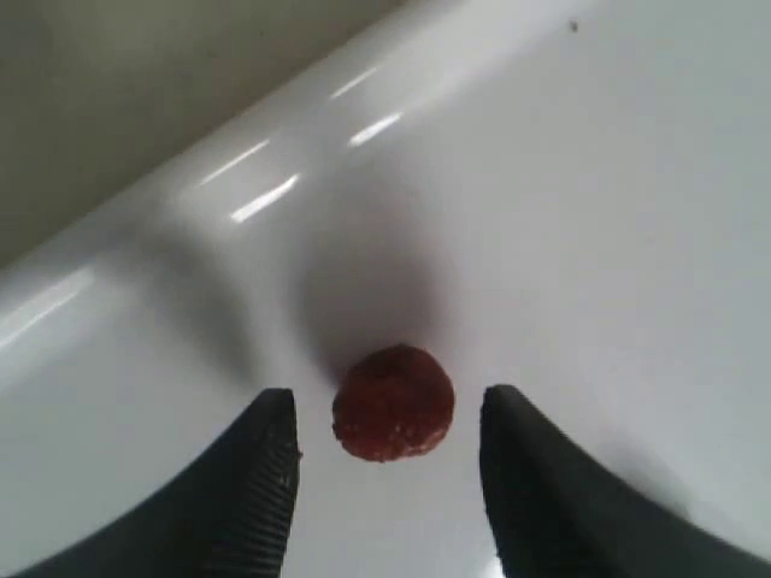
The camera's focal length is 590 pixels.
Current distance from fingertips to the dark reddish date @ <394, 402>?
0.7 centimeters.

